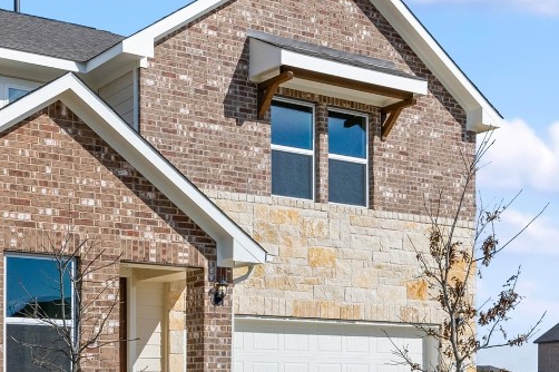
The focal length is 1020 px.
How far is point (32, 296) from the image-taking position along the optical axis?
12.1 meters

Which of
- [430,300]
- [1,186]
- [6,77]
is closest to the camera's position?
[1,186]

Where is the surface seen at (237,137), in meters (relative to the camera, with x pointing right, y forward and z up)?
(-0.68, 16.50, 0.77)

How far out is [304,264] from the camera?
16.9m

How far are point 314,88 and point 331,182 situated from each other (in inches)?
63.5

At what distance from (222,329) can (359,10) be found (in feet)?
24.5

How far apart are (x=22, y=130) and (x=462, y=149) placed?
386 inches

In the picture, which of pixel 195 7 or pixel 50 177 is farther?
pixel 195 7

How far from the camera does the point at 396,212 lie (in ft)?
60.4

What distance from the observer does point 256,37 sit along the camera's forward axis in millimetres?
16984

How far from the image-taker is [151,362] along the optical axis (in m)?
14.9

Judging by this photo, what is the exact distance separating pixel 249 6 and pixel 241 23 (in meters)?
0.41

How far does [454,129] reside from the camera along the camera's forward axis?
1950cm

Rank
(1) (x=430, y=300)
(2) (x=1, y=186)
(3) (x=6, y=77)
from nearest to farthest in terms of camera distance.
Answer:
1. (2) (x=1, y=186)
2. (3) (x=6, y=77)
3. (1) (x=430, y=300)

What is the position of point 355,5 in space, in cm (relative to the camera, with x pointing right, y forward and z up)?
(132, 1878, 321)

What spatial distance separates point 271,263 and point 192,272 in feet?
7.96

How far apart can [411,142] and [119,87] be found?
5597mm

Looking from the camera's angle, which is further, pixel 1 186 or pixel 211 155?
pixel 211 155

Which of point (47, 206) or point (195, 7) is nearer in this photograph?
point (47, 206)

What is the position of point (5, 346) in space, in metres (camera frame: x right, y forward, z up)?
(-3.23, 11.69, -1.89)

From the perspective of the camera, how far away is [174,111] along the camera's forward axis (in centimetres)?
1584

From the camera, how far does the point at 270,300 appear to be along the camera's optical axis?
16.2 m

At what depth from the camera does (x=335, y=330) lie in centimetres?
1743
